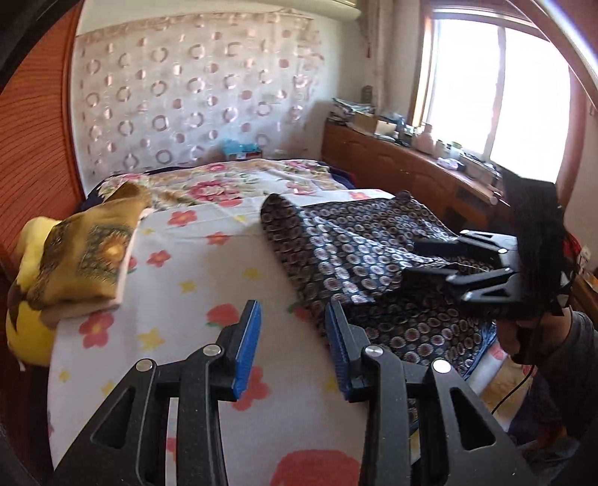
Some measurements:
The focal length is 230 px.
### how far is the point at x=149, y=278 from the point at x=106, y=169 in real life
Around 1.95 meters

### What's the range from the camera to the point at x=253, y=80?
Around 1.47 meters

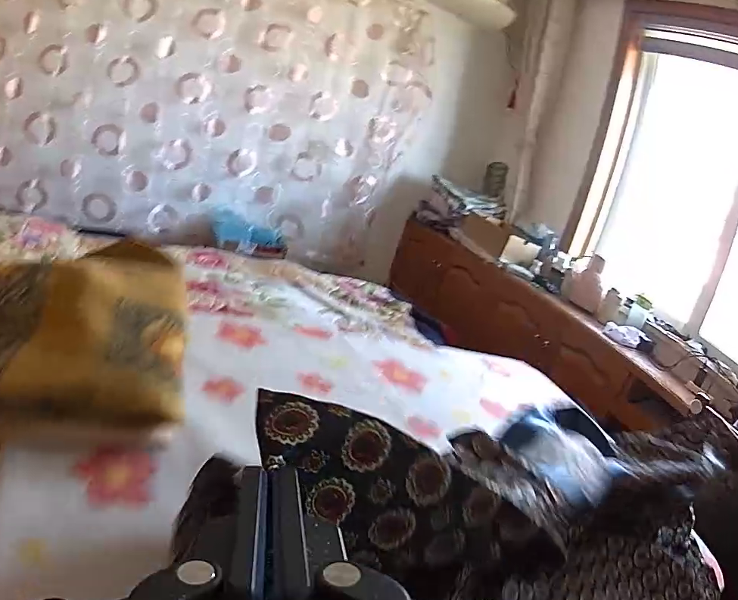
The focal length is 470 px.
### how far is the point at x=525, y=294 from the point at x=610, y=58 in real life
Around 1.30 meters

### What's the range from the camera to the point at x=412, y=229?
Around 2.35 meters

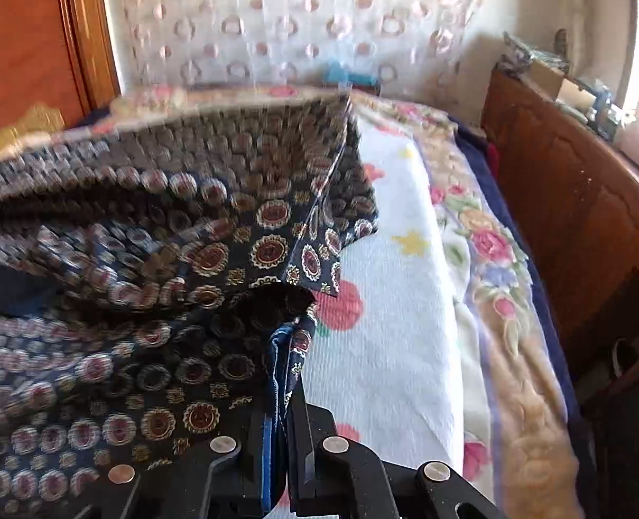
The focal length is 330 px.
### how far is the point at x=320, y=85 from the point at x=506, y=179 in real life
Around 1.12 meters

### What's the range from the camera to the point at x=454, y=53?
Around 1.45 meters

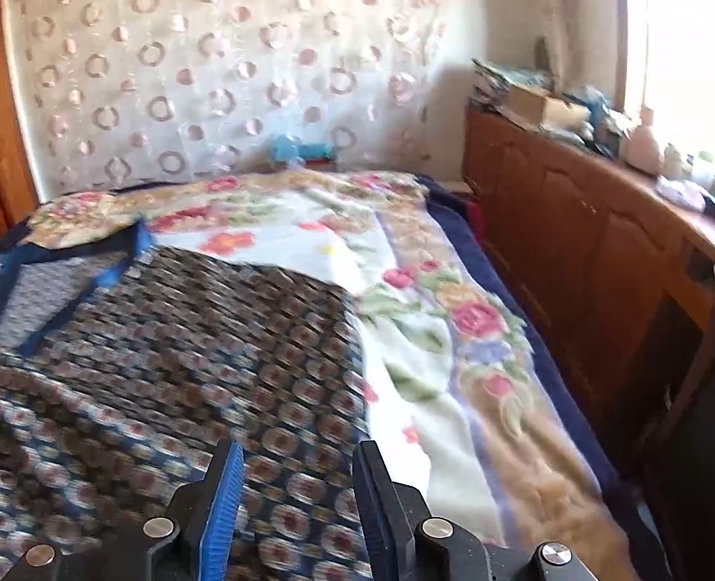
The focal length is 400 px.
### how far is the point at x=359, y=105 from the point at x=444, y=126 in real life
Around 0.44 meters

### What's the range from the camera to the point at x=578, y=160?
Around 1.08 meters

